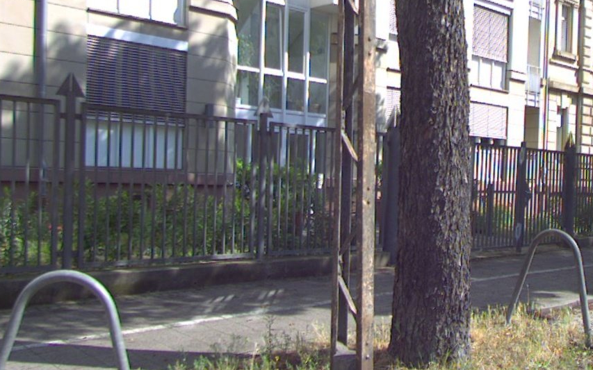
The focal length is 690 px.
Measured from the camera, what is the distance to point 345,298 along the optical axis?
25.4 feet

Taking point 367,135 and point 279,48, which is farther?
point 279,48

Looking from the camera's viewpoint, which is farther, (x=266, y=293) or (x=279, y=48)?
(x=279, y=48)

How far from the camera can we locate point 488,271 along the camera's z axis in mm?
9921

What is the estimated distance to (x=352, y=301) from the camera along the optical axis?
24.7 feet

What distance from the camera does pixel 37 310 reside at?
22.6 ft

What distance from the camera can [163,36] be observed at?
572 inches

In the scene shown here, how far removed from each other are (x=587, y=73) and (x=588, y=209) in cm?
1228

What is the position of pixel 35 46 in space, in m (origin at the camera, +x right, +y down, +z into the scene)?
(-4.65, -2.39, 12.97)

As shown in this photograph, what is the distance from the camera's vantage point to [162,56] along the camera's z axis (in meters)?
14.6

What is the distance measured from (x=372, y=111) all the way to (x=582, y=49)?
78.5 ft

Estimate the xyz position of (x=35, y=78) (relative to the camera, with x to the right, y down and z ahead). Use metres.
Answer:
(-4.66, -1.85, 12.97)

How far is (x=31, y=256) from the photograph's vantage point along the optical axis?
8.84m

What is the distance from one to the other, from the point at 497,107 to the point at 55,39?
14041 mm

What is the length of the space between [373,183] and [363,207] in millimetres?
164

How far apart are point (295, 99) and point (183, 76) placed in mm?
5857

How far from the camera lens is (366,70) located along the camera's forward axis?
4.06 metres

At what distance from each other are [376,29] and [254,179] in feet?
16.3

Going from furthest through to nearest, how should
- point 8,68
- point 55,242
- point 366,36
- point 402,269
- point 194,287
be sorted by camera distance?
point 8,68
point 194,287
point 55,242
point 402,269
point 366,36

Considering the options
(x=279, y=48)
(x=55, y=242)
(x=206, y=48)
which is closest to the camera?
(x=55, y=242)

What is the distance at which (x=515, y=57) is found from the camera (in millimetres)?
22366

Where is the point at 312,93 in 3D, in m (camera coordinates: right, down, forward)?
(0.50, -2.49, 19.65)

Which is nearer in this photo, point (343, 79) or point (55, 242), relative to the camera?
point (343, 79)
